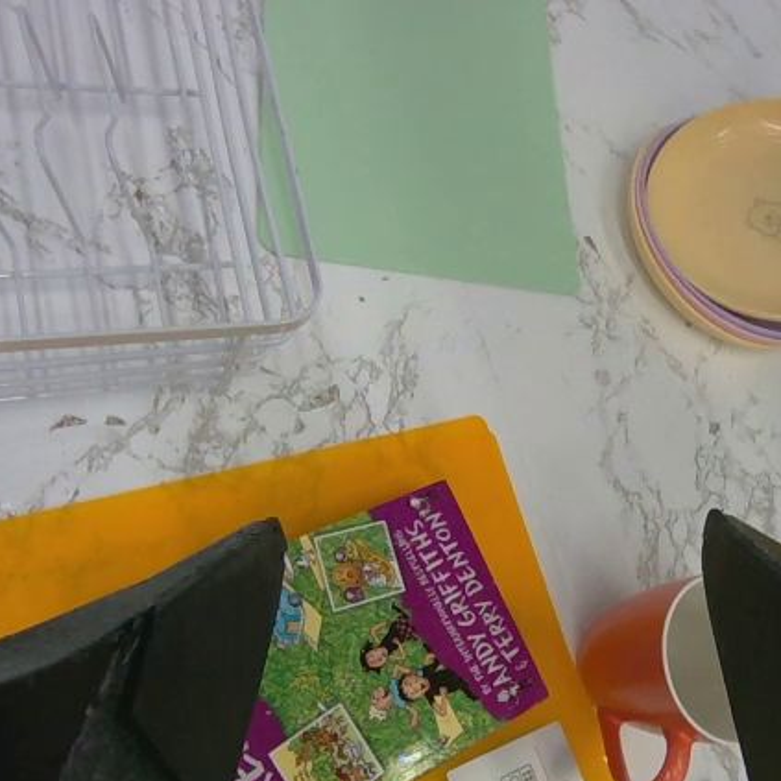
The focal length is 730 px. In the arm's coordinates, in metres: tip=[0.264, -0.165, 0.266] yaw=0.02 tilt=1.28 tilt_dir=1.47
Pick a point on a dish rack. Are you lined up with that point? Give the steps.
Dish rack: pixel (91, 244)
Going straight down, the gripper lands at: (311, 647)
Offset right in the image ~ -0.133 m
Offset up in the image ~ 0.206 m
Image right, in the arm's axes = (cos(yaw), sin(yaw)) = (cos(0.02), sin(0.02)) = (1.000, 0.020)
Image up, in the arm's axes = (-sin(yaw), cos(yaw)) = (-0.020, 1.000)
Move = offset right * image right + offset up * image up = -0.133 * (1.000, 0.020) + 0.206 * (-0.020, 1.000) = (-0.137, 0.203) m
New position = tip + move = (0.264, -0.165) + (-0.137, 0.203) = (0.127, 0.038) m
Distance to move = sqrt((-0.137)**2 + 0.203**2) = 0.245 m
Lined up (within 0.02 m)? 0.245 >= 0.02, so no
